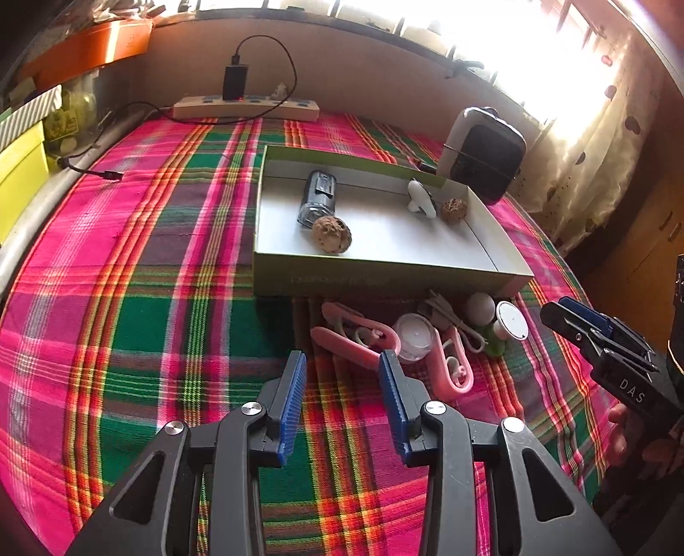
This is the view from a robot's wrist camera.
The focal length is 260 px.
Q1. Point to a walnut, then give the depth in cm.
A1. [331, 235], 17.1 centimetres

